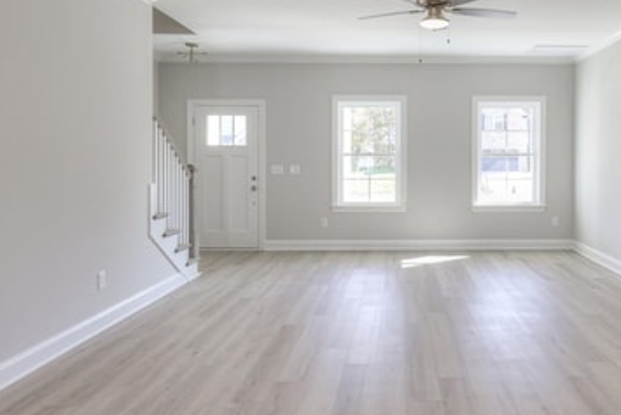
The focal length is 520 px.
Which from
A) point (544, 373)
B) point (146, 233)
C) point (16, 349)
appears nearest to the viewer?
point (544, 373)

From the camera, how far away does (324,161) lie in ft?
24.8

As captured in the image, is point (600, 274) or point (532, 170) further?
point (532, 170)

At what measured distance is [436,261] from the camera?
650 cm

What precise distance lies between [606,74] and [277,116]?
450 cm

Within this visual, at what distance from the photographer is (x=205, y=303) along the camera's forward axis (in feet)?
16.6

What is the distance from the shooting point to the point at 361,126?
24.7ft

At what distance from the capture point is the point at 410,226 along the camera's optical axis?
7.47 m

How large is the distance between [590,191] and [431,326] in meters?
3.81

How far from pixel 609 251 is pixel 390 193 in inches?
121

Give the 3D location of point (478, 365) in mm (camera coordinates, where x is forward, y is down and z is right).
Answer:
(3199, 993, 1069)

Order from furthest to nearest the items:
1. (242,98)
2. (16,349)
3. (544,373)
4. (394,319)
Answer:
(242,98), (394,319), (16,349), (544,373)

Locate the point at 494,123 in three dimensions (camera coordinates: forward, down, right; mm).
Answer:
(7155, -1233, 2701)

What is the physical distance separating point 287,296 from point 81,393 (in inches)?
85.8

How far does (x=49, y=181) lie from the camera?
3.74 meters

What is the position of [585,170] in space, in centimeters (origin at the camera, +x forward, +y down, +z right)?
(651, -49, 377)

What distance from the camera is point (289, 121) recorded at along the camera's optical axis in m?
7.59

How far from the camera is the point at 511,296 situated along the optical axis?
15.5 ft

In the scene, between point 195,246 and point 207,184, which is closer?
point 195,246

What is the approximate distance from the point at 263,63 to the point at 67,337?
188 inches

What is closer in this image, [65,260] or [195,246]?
[65,260]

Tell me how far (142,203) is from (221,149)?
300cm

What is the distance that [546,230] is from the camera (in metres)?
7.08
